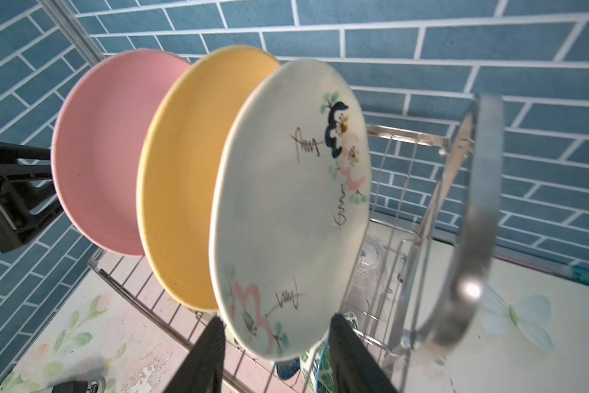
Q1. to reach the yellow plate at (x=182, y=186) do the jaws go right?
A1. No.

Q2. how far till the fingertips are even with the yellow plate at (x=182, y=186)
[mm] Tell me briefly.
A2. Looking down the gripper's axis, the fingertips are behind the yellow plate at (x=182, y=186) by 79mm.

